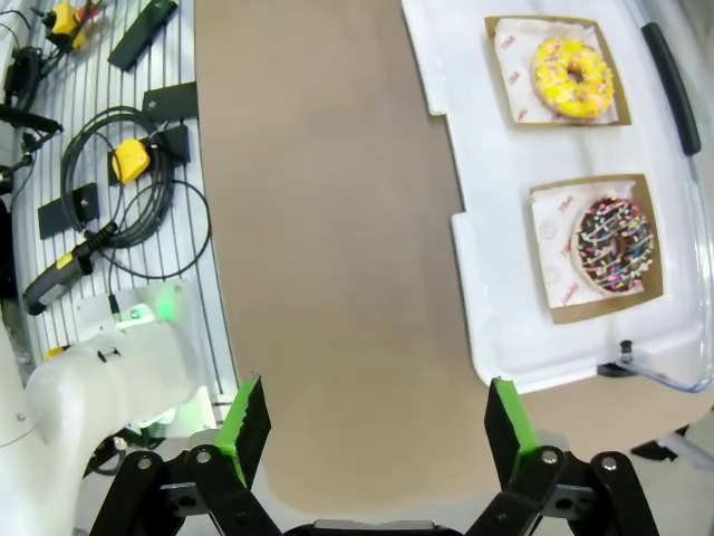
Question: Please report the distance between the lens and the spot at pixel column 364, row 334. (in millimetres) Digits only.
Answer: 406

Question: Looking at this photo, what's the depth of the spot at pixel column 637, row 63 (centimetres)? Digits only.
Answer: 35.8

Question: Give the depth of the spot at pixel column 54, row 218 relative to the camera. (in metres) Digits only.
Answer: 0.567

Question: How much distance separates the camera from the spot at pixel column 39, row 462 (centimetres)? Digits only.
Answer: 25.5

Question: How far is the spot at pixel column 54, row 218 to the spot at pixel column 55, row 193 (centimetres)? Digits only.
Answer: 5.0

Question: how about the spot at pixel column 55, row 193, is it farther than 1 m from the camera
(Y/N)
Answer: N

